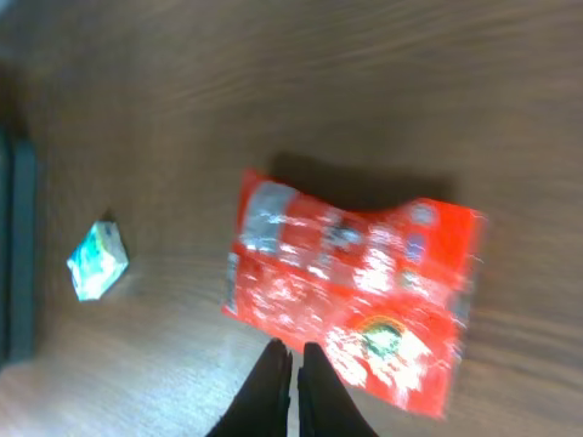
distance camera to pixel (x=238, y=94): 31 centimeters.
depth reading for pixel (x=475, y=372): 20 centimeters.
farther item, pixel (x=63, y=172) vs pixel (x=193, y=124): Pixel (x=63, y=172).
pixel (x=448, y=84) depth from viewpoint: 21 centimeters.
